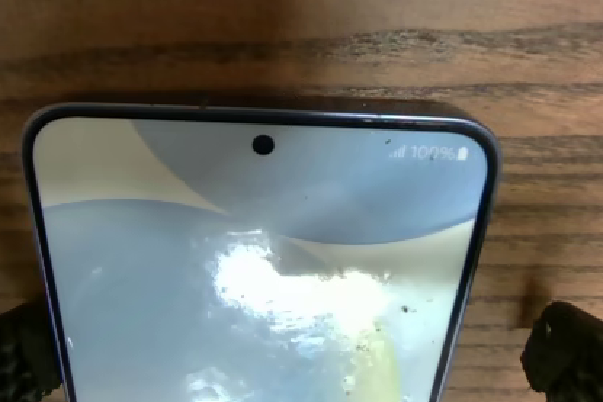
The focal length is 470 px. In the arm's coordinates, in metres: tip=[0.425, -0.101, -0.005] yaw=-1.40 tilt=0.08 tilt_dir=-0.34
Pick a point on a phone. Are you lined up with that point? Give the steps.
Phone: pixel (259, 235)
Spot straight below the gripper: (274, 330)
Error right in the image ≈ -0.003 m
Error up in the image ≈ 0.024 m
Image right, in the arm's axes = (cos(yaw), sin(yaw)) = (cos(-1.40), sin(-1.40)) = (0.170, -0.985)
Image up, in the arm's axes = (-sin(yaw), cos(yaw)) = (0.985, 0.170)
Move = error right × image right + error up × image up = -0.003 × (0.170, -0.985) + 0.024 × (0.985, 0.170) = (0.023, 0.007) m
Target = tip + move = (0.425, -0.101) + (0.023, 0.007) = (0.448, -0.094) m
Length of the move = √(0.023² + 0.007²) = 0.024 m
Lined up (within 0.02 m)? 0.024 ≥ 0.02, so no
